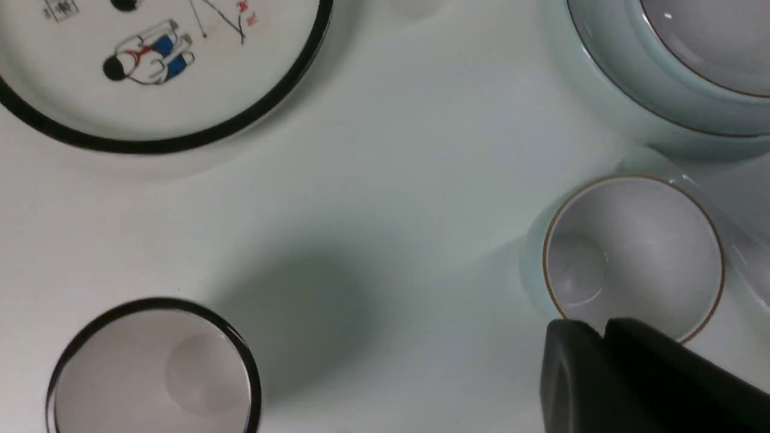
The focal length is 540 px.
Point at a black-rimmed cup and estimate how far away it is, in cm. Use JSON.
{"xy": [156, 373], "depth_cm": 25.7}
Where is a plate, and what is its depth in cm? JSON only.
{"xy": [175, 70], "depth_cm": 28.8}
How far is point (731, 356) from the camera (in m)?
0.293
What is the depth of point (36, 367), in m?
0.272
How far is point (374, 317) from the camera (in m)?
0.284
